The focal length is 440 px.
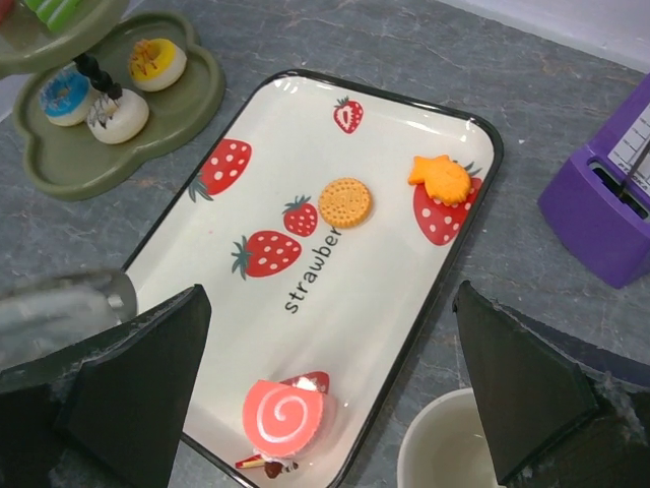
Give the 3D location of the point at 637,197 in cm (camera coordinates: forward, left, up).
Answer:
(27.6, -20.1, 3.0)

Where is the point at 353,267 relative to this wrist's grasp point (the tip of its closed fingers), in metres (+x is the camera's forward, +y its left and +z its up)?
(0.220, -0.022, -0.003)

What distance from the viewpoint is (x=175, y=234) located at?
1.394ft

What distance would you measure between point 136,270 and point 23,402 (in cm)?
37.1

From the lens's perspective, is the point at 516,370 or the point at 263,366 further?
the point at 263,366

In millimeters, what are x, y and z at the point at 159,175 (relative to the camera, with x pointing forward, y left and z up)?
(472, 176, 73)

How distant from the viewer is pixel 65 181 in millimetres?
487

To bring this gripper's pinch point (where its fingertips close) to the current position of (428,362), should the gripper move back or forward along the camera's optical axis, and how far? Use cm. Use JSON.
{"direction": "forward", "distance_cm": 17.5}

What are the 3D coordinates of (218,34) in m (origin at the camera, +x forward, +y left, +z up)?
(0.555, 0.133, 0.264)

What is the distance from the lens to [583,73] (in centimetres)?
40.6

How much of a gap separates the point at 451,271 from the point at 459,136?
131 mm

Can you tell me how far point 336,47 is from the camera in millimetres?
496

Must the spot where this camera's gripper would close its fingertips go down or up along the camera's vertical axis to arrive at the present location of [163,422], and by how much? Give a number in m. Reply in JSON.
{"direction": "down", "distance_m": 0.028}

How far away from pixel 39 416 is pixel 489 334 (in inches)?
3.97

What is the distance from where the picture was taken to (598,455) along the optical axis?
6.9 cm

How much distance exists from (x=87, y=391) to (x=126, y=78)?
55.2 cm

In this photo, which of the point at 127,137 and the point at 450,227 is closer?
the point at 450,227

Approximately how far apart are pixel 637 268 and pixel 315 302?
0.235 m

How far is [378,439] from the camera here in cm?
31.0

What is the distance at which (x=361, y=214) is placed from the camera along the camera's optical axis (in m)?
0.378

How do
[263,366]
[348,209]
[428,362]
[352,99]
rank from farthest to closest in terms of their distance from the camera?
[352,99], [348,209], [263,366], [428,362]

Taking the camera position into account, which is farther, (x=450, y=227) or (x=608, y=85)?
(x=608, y=85)

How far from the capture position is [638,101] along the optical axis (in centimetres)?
25.1

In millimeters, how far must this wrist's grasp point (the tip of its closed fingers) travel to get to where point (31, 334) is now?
133

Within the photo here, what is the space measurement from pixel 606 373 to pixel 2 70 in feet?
1.543

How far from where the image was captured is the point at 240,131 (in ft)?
1.510

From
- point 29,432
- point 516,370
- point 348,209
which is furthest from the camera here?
point 348,209
